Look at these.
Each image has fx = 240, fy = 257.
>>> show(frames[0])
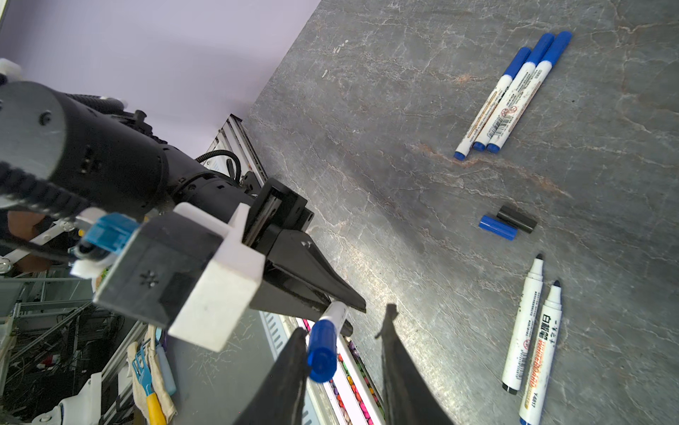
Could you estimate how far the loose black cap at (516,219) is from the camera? 9.7 inches.
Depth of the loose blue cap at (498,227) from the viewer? 10.0 inches.
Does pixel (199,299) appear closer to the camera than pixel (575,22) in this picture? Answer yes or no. Yes.
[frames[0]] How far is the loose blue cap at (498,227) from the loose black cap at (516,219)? 0.7 inches.
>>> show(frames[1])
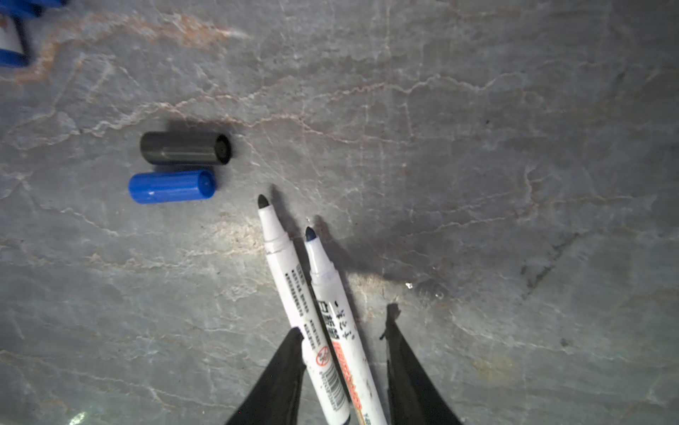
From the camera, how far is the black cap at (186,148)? 3.9 inches.
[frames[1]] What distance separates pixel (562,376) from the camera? 4.6 inches.
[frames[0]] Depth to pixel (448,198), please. 11.8 inches.
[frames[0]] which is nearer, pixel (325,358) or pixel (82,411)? Pixel (325,358).
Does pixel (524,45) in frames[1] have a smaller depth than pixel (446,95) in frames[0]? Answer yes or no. Yes.
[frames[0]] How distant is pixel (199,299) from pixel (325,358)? 2.0 inches.
